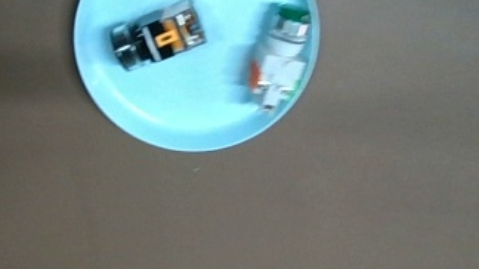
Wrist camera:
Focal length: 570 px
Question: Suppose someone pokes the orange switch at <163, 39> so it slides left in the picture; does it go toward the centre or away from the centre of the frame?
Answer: Away from the centre

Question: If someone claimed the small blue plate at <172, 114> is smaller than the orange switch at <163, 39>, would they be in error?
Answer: Yes

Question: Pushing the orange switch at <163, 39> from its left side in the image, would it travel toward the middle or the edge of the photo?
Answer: The middle

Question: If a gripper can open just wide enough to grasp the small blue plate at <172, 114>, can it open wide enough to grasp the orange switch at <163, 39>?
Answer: Yes

